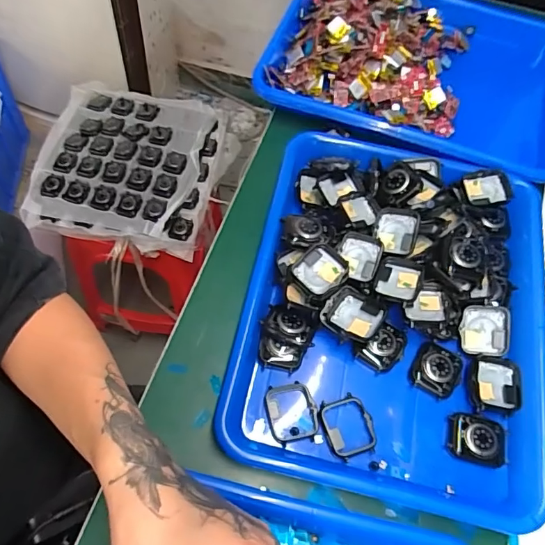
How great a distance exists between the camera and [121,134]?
85.5 centimetres

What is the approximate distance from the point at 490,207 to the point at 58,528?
0.515 meters

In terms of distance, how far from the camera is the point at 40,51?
1179 millimetres

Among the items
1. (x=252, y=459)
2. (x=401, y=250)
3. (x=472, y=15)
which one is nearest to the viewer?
(x=252, y=459)

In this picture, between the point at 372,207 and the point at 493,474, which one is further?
the point at 372,207

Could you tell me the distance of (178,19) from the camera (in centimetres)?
141.7

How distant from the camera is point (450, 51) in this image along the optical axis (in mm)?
580

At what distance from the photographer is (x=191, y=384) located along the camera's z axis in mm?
367

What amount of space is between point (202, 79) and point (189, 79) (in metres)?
0.047

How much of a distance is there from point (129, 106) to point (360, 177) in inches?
24.00

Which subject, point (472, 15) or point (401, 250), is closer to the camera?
point (401, 250)

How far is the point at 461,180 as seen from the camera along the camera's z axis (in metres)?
0.471

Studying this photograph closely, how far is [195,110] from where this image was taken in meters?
0.911

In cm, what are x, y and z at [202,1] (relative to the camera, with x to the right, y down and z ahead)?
(-20.6, -76.2, 135.8)

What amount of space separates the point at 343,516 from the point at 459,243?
0.821 feet

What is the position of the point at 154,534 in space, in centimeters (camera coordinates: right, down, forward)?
(-5.7, 12.6, 19.8)

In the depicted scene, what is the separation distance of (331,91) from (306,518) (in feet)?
1.406

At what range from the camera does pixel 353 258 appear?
1.354 ft

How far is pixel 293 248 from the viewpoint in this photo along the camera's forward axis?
40.5 cm

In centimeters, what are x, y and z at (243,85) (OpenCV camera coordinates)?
(-9.9, -58.3, 149.4)

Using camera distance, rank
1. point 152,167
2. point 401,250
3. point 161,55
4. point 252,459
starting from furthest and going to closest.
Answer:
point 161,55 > point 152,167 > point 401,250 > point 252,459

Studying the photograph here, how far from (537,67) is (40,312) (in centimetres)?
63.9

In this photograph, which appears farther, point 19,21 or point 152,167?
point 19,21
